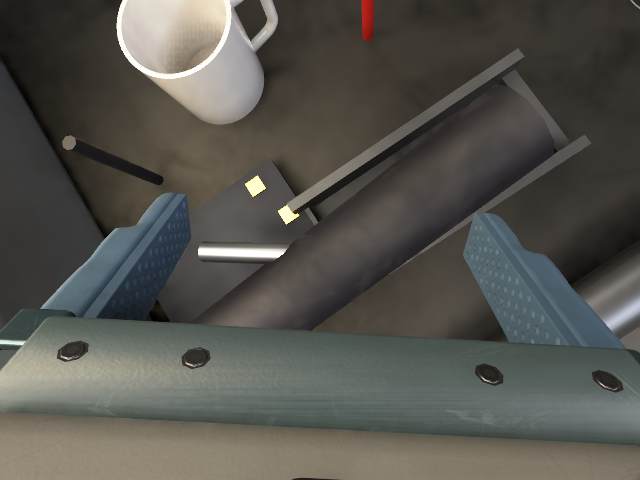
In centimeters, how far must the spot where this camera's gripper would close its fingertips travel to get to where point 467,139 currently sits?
17.4

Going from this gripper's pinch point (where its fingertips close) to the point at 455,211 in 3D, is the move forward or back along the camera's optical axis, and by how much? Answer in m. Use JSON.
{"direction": "forward", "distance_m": 0.136}

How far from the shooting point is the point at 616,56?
1.357 ft

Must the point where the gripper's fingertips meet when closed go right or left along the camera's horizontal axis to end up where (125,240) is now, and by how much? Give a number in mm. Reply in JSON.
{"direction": "left", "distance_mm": 63}

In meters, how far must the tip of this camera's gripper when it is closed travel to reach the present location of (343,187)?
0.27

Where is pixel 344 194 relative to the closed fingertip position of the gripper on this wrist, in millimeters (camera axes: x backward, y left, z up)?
(-268, -22, 42)

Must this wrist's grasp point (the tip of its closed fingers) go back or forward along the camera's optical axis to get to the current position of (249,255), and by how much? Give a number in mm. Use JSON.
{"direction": "forward", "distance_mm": 176}

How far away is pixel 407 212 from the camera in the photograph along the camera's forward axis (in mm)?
298

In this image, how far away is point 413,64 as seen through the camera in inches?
17.20

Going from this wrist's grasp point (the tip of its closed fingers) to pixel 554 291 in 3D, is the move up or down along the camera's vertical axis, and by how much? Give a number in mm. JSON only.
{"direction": "down", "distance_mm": 20}

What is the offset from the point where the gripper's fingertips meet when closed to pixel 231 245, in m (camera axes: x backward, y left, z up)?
(-0.181, 0.078, -0.010)

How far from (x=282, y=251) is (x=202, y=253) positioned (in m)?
0.07

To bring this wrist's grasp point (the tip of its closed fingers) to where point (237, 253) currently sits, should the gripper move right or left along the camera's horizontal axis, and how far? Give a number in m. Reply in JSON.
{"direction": "left", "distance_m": 0.073}

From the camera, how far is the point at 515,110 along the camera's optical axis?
282mm

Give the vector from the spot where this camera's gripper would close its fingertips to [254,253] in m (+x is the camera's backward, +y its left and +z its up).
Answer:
(-0.175, 0.058, -0.017)

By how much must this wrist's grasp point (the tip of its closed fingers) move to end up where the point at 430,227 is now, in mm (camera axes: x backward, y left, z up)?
(-139, -78, 3)

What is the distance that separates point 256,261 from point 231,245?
0.03 meters

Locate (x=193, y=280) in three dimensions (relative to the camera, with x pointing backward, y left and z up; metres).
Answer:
(-0.426, 0.131, -0.042)

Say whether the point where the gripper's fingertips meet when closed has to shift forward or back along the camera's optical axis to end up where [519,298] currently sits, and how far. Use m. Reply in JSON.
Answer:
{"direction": "back", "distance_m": 0.043}

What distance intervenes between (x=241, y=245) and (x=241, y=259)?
0.46 inches
